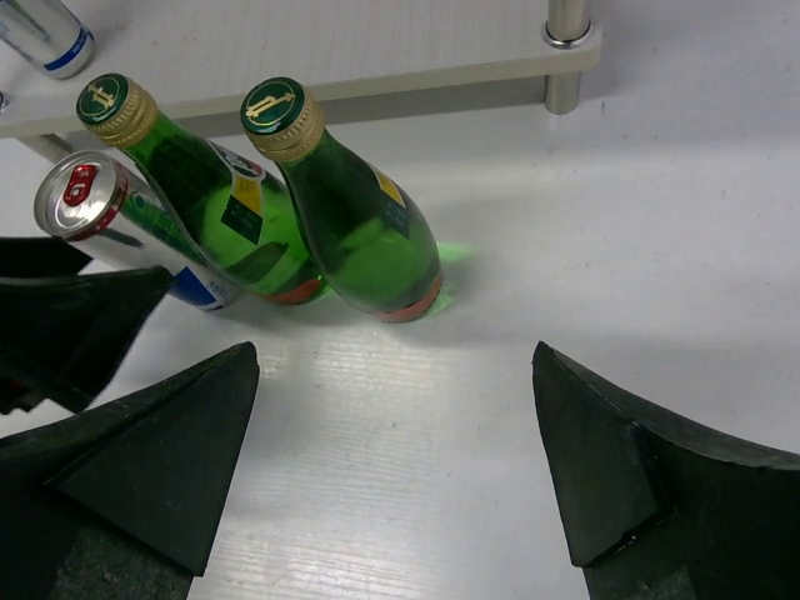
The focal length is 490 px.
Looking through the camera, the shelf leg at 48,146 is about 18 inches away.
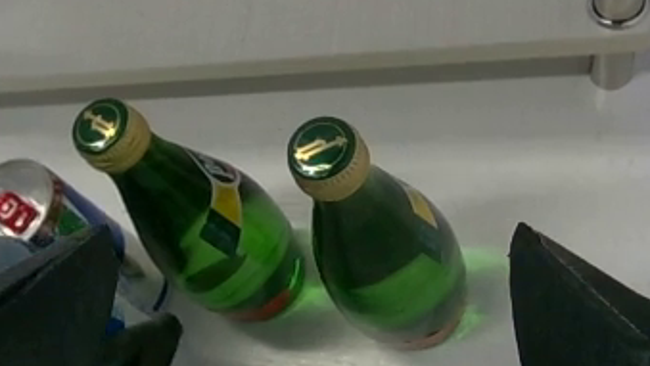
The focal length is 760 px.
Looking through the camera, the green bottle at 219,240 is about 14 inches away.
